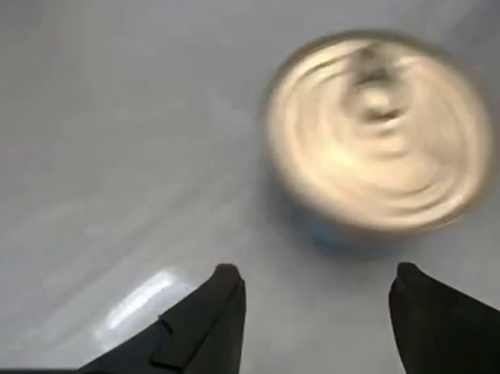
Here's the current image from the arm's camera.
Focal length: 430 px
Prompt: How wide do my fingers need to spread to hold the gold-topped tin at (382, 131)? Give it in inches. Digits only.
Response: 3.4

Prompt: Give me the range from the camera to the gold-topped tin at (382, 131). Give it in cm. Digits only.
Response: 15.5

